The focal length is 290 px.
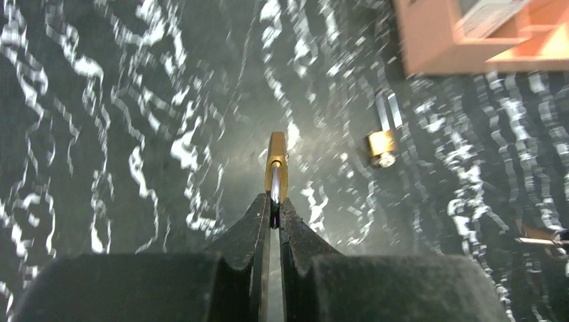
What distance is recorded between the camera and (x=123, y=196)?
31.0 cm

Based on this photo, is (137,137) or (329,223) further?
(329,223)

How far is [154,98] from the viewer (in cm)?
32.4

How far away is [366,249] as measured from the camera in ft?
1.150

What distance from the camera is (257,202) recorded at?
129mm

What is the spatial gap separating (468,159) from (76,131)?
47.6 cm

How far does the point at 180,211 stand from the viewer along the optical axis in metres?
0.318

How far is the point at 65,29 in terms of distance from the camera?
314mm

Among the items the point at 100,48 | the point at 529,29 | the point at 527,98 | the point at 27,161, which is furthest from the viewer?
the point at 527,98

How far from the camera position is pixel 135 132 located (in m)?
0.317

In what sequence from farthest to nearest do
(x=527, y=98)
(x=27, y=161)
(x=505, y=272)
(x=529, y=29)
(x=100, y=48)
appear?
(x=527, y=98) > (x=505, y=272) > (x=529, y=29) > (x=100, y=48) > (x=27, y=161)

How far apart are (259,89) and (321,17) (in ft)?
0.414

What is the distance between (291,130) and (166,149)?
0.472 feet

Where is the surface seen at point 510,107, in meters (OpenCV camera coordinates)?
(0.325, -0.079, 0.402)

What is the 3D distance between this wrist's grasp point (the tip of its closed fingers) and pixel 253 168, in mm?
189

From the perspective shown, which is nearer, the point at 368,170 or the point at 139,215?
the point at 139,215

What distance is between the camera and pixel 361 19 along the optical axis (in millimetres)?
375

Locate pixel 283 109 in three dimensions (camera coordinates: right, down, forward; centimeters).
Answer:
(0.5, -6.5, 34.8)

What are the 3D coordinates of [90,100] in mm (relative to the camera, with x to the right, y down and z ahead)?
(-205, -68, 312)

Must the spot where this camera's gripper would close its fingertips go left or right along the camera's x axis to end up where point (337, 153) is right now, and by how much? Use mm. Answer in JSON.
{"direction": "right", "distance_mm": 73}

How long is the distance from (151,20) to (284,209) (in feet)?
1.044

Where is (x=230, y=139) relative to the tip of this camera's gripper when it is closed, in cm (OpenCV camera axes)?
(-5.4, -4.5, 18.5)

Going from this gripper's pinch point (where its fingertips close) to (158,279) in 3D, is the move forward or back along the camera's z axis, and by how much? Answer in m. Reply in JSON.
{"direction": "back", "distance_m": 0.118}

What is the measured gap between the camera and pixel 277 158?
15.9 cm

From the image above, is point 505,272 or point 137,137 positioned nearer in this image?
point 137,137

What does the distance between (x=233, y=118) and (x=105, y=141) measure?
0.140m

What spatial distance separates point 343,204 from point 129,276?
0.334 m
